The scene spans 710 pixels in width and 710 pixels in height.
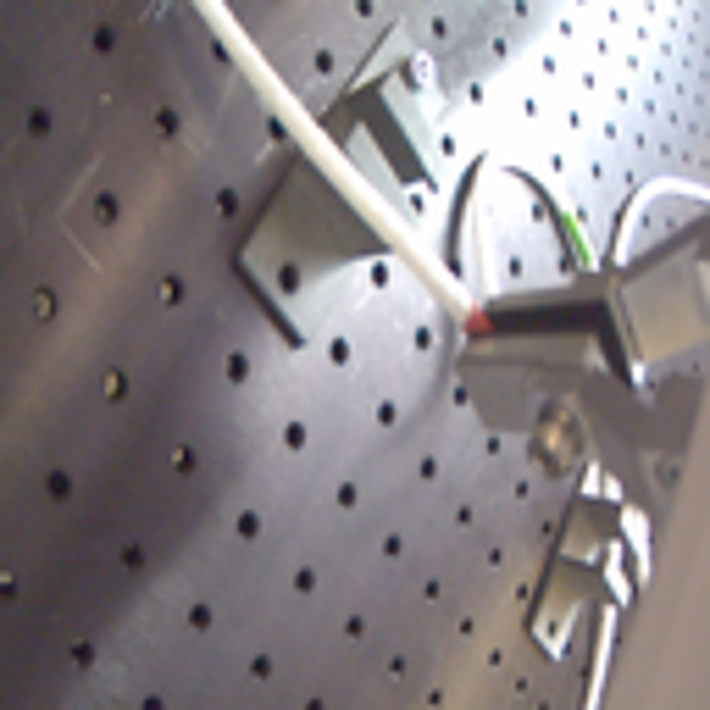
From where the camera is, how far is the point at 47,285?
0.473 ft

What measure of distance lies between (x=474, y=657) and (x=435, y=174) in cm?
15.7

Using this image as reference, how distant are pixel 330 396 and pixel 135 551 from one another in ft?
0.247

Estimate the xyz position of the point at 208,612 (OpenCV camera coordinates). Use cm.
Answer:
(-4.9, 6.1, 17.6)

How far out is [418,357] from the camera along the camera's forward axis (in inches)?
8.69

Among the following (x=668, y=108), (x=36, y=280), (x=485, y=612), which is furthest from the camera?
(x=668, y=108)

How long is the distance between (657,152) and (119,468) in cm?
33.9

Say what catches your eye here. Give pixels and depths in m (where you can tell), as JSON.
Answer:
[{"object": "clip", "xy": [313, 219], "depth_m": 0.188}, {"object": "cable", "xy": [335, 169]}]

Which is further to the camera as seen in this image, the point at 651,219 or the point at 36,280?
the point at 651,219

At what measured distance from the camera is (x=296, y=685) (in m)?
0.191

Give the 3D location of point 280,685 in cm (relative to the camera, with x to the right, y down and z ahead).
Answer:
(-2.8, 8.4, 18.7)

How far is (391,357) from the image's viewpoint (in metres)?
0.213

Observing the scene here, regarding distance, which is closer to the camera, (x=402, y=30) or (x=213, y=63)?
(x=213, y=63)

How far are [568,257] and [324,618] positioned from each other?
171 millimetres

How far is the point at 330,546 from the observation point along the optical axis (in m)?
0.200

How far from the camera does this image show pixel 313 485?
7.70 inches

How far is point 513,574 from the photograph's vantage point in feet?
0.845

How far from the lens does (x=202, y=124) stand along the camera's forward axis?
16.9 cm
